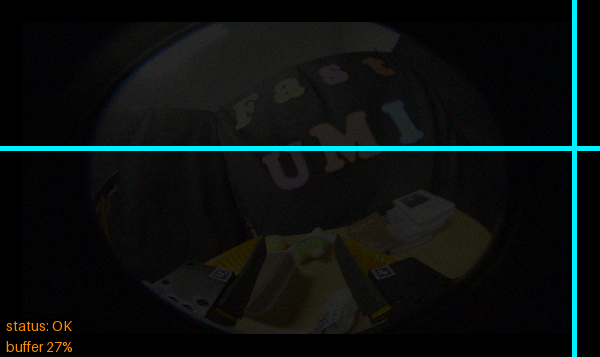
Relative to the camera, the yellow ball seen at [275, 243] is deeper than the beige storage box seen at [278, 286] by 14.9 inches.
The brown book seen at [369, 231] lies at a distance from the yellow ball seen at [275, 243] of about 17.2 inches.
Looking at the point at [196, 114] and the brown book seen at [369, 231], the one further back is the point at [196, 114].
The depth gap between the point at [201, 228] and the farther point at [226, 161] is 16.6 inches.
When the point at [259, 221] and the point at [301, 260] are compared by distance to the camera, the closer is the point at [301, 260].
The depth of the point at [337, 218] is 36.6 inches.
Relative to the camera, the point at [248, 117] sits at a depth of 40.0 inches.
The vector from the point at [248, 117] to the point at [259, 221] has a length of 39.4 inches.
